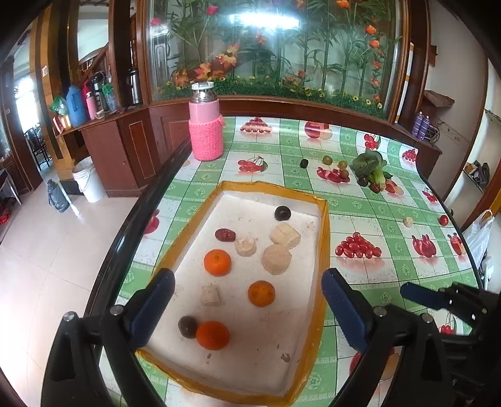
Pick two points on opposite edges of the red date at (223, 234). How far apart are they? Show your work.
Real size ≈ 3.1 cm
Endpoints: (214, 234), (236, 236)
Apparent size = √((236 - 214)² + (236 - 234)²) = 22 px
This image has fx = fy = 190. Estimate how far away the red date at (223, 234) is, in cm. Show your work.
Depth = focal length × real size / apparent size = 190 × 3.1 / 22 = 26.8 cm
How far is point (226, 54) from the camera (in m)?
0.86
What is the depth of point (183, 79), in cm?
98.5
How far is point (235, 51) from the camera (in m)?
0.84
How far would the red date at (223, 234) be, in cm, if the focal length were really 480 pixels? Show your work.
Depth = focal length × real size / apparent size = 480 × 3.1 / 22 = 67.6 cm
